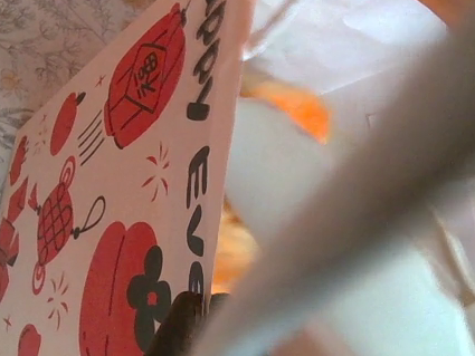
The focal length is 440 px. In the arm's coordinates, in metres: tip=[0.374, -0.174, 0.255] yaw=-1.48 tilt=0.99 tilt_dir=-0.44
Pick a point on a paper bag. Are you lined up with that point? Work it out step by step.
Paper bag: at (110, 217)
Where the gripper would land if lowered straight down: (86, 314)
Error right in the picture ≈ 0.005 m
Error up in the picture ≈ 0.033 m
Picture right, in the arm's axes = (cos(yaw), sin(yaw)) = (cos(-1.48), sin(-1.48)) = (0.091, -0.996)
Picture up, in the arm's axes = (-sin(yaw), cos(yaw)) = (0.996, 0.091)
Move = error right × picture right + error up × picture up = 0.005 × (0.091, -0.996) + 0.033 × (0.996, 0.091) = (0.033, -0.002) m
New position = tip + move = (0.374, -0.174) + (0.033, -0.002) = (0.407, -0.176) m
Distance to move = √(0.033² + (-0.002)²) = 0.033 m
Lined up (within 0.02 m)? 0.033 ≥ 0.02, so no
